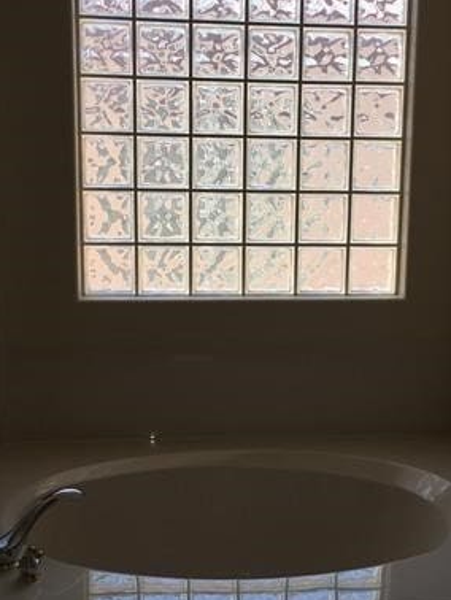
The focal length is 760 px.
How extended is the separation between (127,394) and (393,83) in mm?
1272

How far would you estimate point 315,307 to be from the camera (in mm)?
2378

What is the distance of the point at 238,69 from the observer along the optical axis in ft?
7.58

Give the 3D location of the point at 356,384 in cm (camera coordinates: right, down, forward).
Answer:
(42, 27, 242)

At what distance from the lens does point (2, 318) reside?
2323 millimetres

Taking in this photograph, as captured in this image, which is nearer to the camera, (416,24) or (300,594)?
(300,594)

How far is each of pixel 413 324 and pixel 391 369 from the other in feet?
0.52

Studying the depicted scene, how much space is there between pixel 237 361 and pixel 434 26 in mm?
1183

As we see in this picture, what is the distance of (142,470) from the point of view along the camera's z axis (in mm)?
2233

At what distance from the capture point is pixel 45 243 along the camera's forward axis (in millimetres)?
2296

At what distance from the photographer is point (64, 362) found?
235 cm

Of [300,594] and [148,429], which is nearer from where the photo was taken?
[300,594]

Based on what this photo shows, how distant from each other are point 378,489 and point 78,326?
1.02 meters

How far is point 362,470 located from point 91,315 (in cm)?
94

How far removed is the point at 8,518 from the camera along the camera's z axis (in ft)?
6.28

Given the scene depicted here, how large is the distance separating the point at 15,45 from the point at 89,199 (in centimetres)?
49

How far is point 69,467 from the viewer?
7.20 feet

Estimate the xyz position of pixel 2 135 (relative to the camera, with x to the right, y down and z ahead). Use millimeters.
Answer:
(-652, -481, 2244)

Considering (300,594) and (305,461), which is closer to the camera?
(300,594)

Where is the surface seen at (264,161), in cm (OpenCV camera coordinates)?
(12, -43, 236)

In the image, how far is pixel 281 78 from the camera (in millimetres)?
2319
